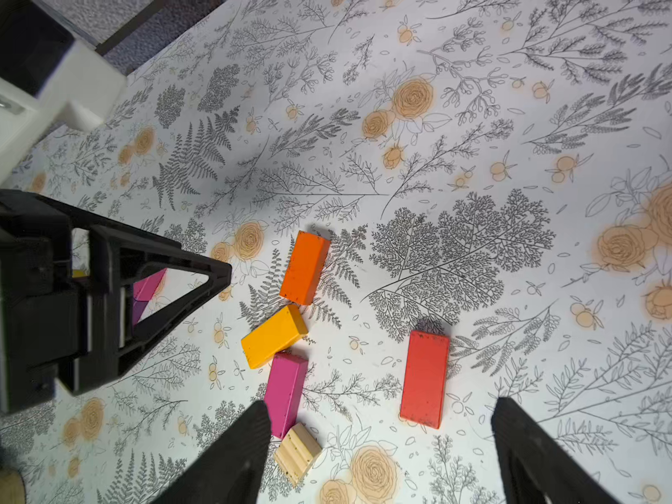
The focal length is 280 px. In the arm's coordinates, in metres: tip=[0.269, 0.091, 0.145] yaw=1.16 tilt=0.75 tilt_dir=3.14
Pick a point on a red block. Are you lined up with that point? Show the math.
Red block: pixel (427, 355)
Spot straight below the gripper: (438, 363)
Offset right in the picture ≈ -0.008 m
Offset up in the picture ≈ 0.005 m
Picture right, in the arm's axes = (cos(yaw), sin(yaw)) = (cos(1.16), sin(1.16)) = (0.399, 0.917)
Picture up, in the arm's axes = (-sin(yaw), cos(yaw)) = (-0.917, 0.399)
Move = offset right × picture right + offset up × picture up = -0.008 × (0.399, 0.917) + 0.005 × (-0.917, 0.399) = (-0.008, -0.005) m
Goal = tip + move = (0.269, 0.091) + (-0.008, -0.005) = (0.261, 0.086) m
Length of the move = √((-0.008)² + (-0.005)²) = 0.009 m
Lined up (within 0.02 m)? 0.009 < 0.02, so yes
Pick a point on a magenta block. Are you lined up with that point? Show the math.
Magenta block: pixel (290, 366)
Spot straight below the gripper: (438, 363)
Offset right in the picture ≈ -0.129 m
Offset up in the picture ≈ -0.008 m
Picture right, in the arm's axes = (cos(yaw), sin(yaw)) = (cos(1.16), sin(1.16)) = (0.399, 0.917)
Picture up, in the arm's axes = (-sin(yaw), cos(yaw)) = (-0.917, 0.399)
Move = offset right × picture right + offset up × picture up = -0.129 × (0.399, 0.917) + (-0.008) × (-0.917, 0.399) = (-0.044, -0.121) m
Goal = tip + move = (0.269, 0.091) + (-0.044, -0.121) = (0.225, -0.030) m
Length of the move = √((-0.044)² + (-0.121)²) = 0.129 m
Lined up (within 0.02 m)? 0.129 ≥ 0.02, so no
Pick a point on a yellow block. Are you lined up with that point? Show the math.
Yellow block: pixel (279, 333)
Spot straight below the gripper: (438, 363)
Offset right in the picture ≈ -0.143 m
Offset up in the picture ≈ 0.017 m
Picture right, in the arm's axes = (cos(yaw), sin(yaw)) = (cos(1.16), sin(1.16)) = (0.399, 0.917)
Picture up, in the arm's axes = (-sin(yaw), cos(yaw)) = (-0.917, 0.399)
Move = offset right × picture right + offset up × picture up = -0.143 × (0.399, 0.917) + 0.017 × (-0.917, 0.399) = (-0.073, -0.124) m
Goal = tip + move = (0.269, 0.091) + (-0.073, -0.124) = (0.196, -0.033) m
Length of the move = √((-0.073)² + (-0.124)²) = 0.144 m
Lined up (within 0.02 m)? 0.144 ≥ 0.02, so no
